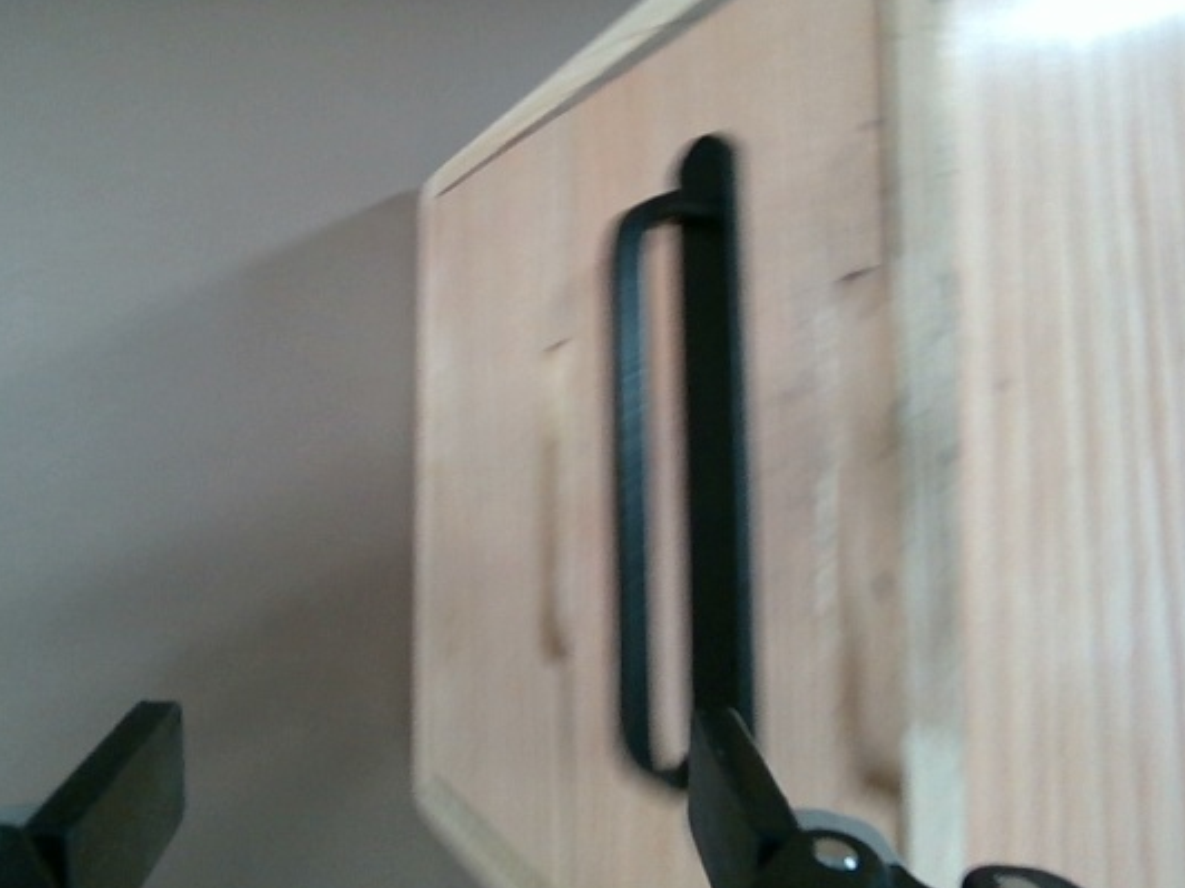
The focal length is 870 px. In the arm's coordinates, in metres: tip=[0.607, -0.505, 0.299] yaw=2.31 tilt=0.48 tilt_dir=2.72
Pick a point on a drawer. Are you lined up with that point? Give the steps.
Drawer: pixel (511, 521)
Where the gripper would land: (219, 522)
Error right in the picture ≈ 0.097 m
Error up in the picture ≈ 0.006 m
Picture right, in the arm's axes = (cos(yaw), sin(yaw)) = (cos(2.31), sin(2.31)) = (-0.674, 0.739)
Picture up, in the arm's axes = (-sin(yaw), cos(yaw)) = (-0.739, -0.674)
Move = error right × picture right + error up × picture up = 0.097 × (-0.674, 0.739) + 0.006 × (-0.739, -0.674) = (-0.070, 0.068) m
Goal = tip + move = (0.607, -0.505) + (-0.070, 0.068) = (0.537, -0.437) m
Distance to move = √((-0.070)² + 0.068²) = 0.098 m
Lined up (within 0.02 m)? 0.098 ≥ 0.02, so no
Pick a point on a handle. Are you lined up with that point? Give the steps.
Handle: pixel (698, 455)
Where the gripper would land: (219, 522)
Error right in the picture ≈ 0.079 m
Error up in the picture ≈ 0.039 m
Picture right, in the arm's axes = (cos(yaw), sin(yaw)) = (cos(2.31), sin(2.31)) = (-0.674, 0.739)
Picture up, in the arm's axes = (-sin(yaw), cos(yaw)) = (-0.739, -0.674)
Move = error right × picture right + error up × picture up = 0.079 × (-0.674, 0.739) + 0.039 × (-0.739, -0.674) = (-0.082, 0.032) m
Goal = tip + move = (0.607, -0.505) + (-0.082, 0.032) = (0.525, -0.473) m
Distance to move = √((-0.082)² + 0.032²) = 0.088 m
Lined up (within 0.02 m)? 0.088 ≥ 0.02, so no
